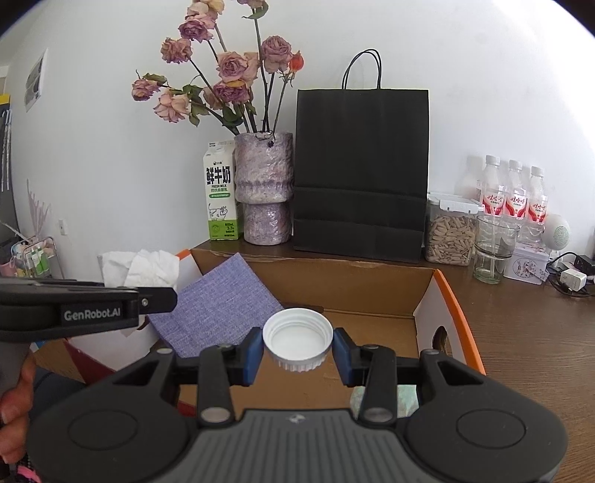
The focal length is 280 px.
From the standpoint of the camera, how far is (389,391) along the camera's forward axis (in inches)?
2.57

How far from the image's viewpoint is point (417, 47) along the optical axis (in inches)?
16.49

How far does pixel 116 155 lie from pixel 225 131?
0.50 m

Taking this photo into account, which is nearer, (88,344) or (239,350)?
(239,350)

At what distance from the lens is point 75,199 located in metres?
0.97

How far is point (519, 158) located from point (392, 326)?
0.51 meters

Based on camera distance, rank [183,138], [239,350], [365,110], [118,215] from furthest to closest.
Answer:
1. [118,215]
2. [183,138]
3. [365,110]
4. [239,350]

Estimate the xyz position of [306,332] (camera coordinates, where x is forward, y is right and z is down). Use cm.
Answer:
(14.8, 0.4, 3.5)

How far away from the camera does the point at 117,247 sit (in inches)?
37.77

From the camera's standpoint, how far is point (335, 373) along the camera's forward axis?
25.3 centimetres

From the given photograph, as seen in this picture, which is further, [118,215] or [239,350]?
[118,215]

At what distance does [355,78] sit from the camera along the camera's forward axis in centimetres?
49.3

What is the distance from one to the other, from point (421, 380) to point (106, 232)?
123.0 cm

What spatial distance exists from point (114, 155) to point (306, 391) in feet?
3.37

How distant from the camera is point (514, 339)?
0.880ft

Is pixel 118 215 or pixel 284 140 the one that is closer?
pixel 284 140

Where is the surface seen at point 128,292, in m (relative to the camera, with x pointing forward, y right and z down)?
(0.119, -0.085, 0.012)

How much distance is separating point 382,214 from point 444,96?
1.039 ft

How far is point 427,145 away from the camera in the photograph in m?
0.41

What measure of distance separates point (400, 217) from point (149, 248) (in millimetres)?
827

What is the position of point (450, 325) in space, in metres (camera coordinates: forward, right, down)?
(0.216, 0.136, 0.051)

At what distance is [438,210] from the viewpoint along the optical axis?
457 millimetres

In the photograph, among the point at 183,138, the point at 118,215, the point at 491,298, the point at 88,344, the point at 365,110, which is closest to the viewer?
the point at 88,344
